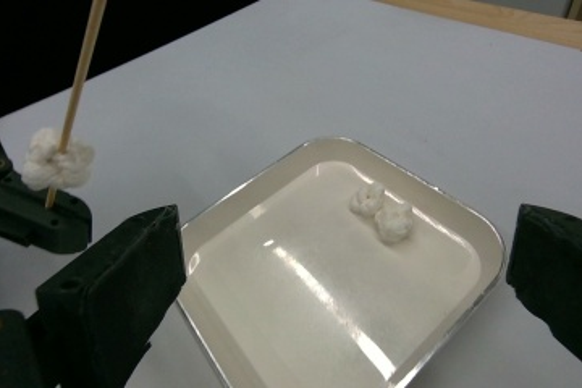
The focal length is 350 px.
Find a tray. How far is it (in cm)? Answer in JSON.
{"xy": [322, 307], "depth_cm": 18.5}
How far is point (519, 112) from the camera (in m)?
0.262
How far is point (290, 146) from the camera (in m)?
0.283
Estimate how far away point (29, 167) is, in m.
0.125
